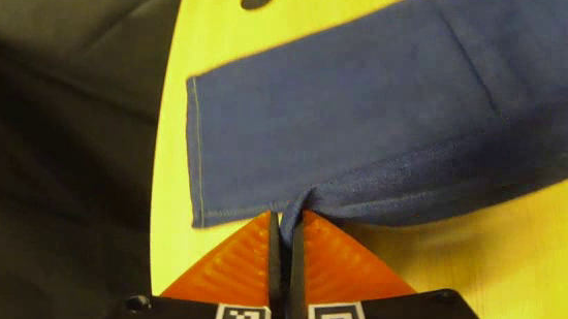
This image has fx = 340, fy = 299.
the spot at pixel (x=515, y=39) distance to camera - 0.255m
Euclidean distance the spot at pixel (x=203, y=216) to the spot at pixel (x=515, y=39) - 0.381m
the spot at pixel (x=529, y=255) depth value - 0.210m
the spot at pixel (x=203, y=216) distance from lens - 0.333m
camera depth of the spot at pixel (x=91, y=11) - 0.519m
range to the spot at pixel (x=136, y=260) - 0.621m
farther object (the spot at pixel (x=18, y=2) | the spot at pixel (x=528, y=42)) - The spot at pixel (x=18, y=2)
